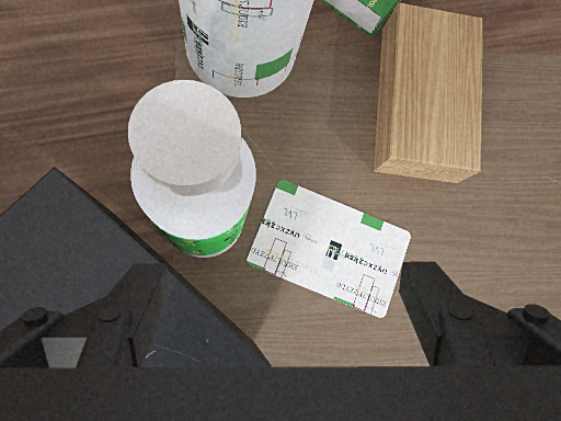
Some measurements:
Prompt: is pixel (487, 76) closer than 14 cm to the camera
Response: No

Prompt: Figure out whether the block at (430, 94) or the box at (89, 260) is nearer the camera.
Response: The box

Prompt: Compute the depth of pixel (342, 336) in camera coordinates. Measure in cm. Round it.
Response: 25 cm

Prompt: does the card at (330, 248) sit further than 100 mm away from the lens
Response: Yes

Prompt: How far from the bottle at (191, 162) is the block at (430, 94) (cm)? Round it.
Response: 18 cm

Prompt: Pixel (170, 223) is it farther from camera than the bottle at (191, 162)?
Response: Yes

